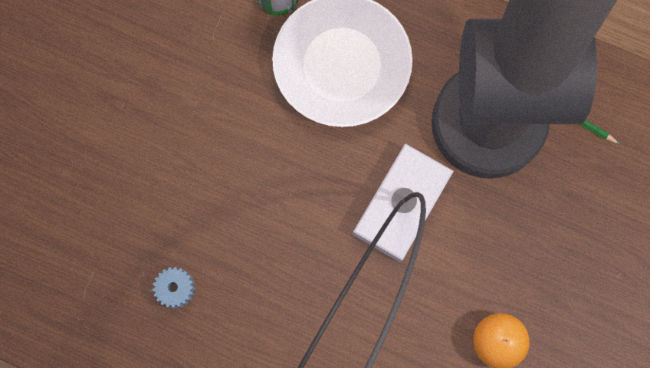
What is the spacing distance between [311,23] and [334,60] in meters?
0.056

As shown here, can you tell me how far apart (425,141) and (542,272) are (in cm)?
21.1

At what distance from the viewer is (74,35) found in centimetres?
107.2

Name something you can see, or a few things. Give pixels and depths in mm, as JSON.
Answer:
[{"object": "plate", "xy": [342, 60], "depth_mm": 1060}]

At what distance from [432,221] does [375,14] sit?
268 millimetres

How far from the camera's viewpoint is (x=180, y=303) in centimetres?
98.7

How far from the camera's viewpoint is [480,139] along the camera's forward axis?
3.218ft

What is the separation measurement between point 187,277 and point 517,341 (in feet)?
1.259

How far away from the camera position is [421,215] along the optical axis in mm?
811

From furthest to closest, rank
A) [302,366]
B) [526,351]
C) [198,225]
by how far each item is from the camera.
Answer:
[198,225] → [526,351] → [302,366]

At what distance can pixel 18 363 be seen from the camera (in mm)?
991

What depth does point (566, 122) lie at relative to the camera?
0.843 m

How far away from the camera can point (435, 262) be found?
39.93 inches

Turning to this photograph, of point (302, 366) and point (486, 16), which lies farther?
point (486, 16)

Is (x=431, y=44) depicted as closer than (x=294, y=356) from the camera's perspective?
No

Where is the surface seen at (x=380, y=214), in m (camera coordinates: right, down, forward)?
(0.066, 0.036, 0.997)

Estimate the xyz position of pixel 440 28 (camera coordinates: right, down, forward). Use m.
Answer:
(0.147, -0.197, 1.073)

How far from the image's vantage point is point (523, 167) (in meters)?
1.028
